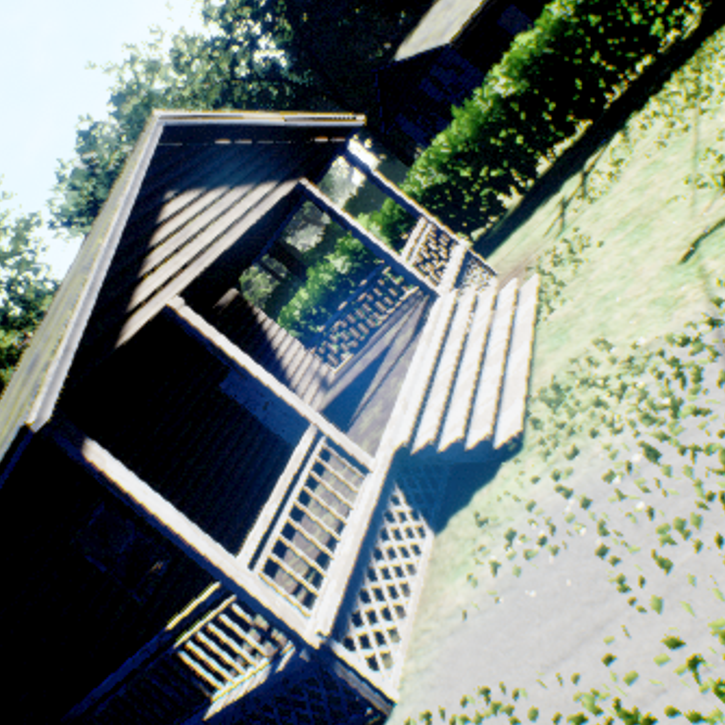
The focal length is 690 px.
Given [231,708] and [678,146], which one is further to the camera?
[678,146]

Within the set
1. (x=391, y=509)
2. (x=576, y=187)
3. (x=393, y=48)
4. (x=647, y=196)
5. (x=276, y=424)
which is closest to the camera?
(x=391, y=509)

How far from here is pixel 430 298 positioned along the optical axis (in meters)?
13.4

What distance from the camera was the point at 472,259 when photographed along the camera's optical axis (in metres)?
15.4

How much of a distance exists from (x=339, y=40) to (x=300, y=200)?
188 ft

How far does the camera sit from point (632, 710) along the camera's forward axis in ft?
16.3

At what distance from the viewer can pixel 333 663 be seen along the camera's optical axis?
7409 millimetres

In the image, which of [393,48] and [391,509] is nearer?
[391,509]

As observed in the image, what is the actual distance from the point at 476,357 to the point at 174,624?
217 inches

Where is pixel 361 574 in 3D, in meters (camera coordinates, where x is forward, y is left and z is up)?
(8.30, 0.08, -2.30)

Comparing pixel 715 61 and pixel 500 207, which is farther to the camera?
pixel 500 207

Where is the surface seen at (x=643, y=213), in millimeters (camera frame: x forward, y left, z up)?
(10649, -4099, 2291)

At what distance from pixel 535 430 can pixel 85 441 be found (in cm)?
524

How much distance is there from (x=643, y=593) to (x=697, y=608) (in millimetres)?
528

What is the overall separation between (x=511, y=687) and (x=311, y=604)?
8.68 ft

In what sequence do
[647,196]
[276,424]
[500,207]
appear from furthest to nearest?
[500,207], [276,424], [647,196]

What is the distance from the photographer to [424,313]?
13.8m

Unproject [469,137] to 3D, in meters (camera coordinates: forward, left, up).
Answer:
(17.85, -2.72, 5.93)

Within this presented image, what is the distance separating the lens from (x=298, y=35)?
4406 cm

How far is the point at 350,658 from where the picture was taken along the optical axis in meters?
7.44

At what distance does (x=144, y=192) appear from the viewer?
9.73 m

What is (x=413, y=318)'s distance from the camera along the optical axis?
14.5 m

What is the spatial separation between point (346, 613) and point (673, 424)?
3791 mm
